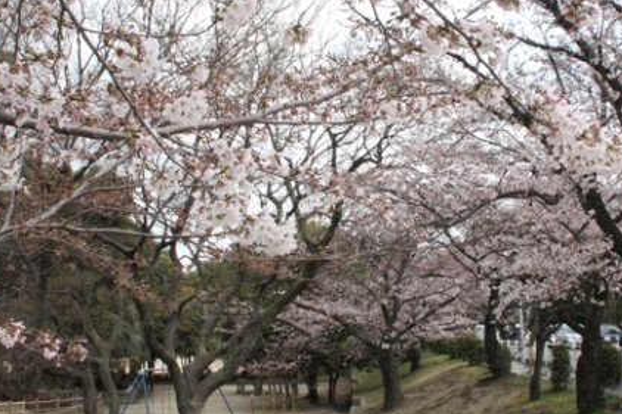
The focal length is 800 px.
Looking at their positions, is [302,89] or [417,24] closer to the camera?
[417,24]

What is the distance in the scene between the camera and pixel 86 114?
447 centimetres

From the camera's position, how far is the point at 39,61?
4.74 meters

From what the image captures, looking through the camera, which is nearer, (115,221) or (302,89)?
(302,89)

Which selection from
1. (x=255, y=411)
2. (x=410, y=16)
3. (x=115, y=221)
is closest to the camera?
(x=410, y=16)

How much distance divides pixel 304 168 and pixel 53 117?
6.49 ft

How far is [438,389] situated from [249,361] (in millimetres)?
10034

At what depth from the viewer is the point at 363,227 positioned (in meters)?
15.8

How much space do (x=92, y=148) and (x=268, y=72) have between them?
226 centimetres

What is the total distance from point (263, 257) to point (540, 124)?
4838mm

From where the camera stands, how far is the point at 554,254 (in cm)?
1135

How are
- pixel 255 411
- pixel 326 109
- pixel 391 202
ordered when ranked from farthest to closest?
pixel 255 411 → pixel 391 202 → pixel 326 109

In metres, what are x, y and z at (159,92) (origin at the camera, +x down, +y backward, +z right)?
(-0.88, -6.22, -1.15)

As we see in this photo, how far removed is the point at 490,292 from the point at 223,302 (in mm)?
5805

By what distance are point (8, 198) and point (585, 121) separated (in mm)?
8265

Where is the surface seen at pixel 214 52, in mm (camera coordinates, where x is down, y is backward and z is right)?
(-2001, -10432, -1240)

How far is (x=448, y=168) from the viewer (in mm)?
12845

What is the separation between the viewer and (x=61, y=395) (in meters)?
32.0

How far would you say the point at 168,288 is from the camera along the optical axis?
13748 mm

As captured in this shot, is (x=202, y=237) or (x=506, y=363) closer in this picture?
(x=202, y=237)

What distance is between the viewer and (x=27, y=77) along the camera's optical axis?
182 inches

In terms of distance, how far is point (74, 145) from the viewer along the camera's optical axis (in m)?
9.49

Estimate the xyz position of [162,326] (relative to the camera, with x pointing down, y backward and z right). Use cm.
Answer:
(259, -1795, -320)
